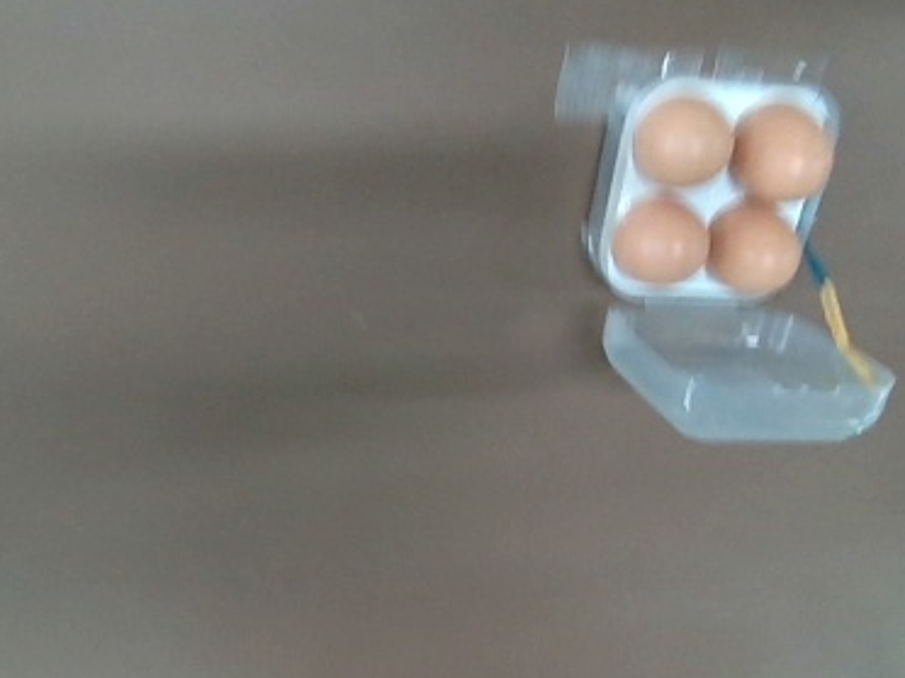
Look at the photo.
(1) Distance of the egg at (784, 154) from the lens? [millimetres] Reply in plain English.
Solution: In this image, the depth of the egg at (784, 154) is roughly 429 millimetres.
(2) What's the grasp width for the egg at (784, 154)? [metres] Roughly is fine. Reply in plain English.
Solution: Measured across, the egg at (784, 154) comes to 0.04 metres.
